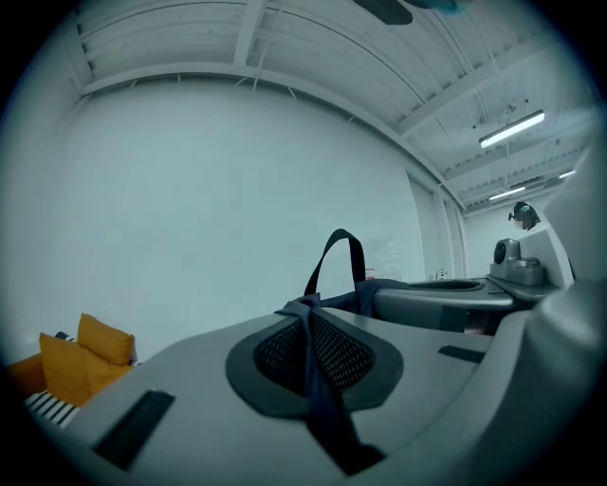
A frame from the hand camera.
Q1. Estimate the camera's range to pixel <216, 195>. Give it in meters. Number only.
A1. 0.668

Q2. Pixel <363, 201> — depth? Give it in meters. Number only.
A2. 1.131

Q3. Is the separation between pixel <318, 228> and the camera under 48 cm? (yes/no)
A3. no

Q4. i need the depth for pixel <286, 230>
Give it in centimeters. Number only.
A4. 79.6

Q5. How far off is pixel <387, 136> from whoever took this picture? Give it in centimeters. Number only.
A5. 163.0

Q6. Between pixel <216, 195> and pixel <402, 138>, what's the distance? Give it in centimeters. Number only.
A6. 238.0

